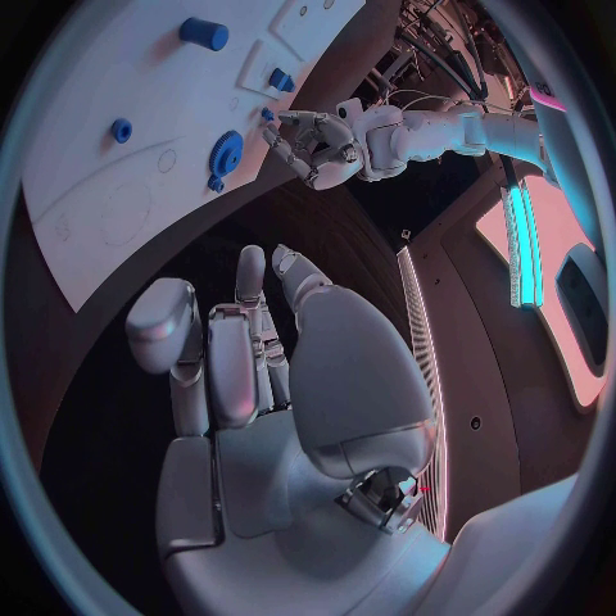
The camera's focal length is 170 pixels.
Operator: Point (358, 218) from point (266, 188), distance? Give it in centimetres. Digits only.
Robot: 184.8
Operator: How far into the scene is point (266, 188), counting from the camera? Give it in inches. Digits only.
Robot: 20.7
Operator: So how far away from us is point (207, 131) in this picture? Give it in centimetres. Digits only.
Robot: 14.7
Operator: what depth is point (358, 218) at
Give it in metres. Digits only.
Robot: 2.064
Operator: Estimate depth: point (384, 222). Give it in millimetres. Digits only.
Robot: 2553
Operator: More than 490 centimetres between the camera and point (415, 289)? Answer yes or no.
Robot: no
